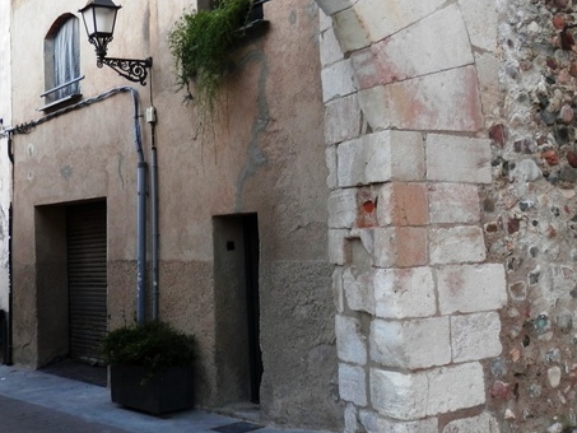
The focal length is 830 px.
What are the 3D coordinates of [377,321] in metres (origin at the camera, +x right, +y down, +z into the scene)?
(0.42, 0.49, 3.99)

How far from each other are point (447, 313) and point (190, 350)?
3.07 m

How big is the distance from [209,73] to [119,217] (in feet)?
6.89

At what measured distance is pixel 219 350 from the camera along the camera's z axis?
652cm

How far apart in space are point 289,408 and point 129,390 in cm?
166

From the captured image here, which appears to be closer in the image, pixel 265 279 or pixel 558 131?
pixel 558 131

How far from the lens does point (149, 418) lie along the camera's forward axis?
21.2ft

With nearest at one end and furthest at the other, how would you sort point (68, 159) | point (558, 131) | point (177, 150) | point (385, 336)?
point (385, 336) < point (558, 131) < point (177, 150) < point (68, 159)

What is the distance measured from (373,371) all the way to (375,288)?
40cm

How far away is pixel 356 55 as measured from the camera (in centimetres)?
405

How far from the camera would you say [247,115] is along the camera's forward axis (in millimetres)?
6101

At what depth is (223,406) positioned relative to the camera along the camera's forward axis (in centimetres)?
651

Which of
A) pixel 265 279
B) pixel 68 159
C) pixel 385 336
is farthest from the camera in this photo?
pixel 68 159

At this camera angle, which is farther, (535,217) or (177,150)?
(177,150)

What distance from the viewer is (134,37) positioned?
24.4ft

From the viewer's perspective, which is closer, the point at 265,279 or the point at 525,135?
the point at 525,135

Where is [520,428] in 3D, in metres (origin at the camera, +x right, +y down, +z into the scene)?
(1.17, 1.07, 4.40)

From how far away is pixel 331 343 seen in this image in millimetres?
5340

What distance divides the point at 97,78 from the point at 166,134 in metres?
1.37

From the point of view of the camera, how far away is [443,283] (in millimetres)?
4090

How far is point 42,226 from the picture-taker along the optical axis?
361 inches

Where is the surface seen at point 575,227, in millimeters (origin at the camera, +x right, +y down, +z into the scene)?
(1585, 55, 4753)

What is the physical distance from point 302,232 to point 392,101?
68.8 inches
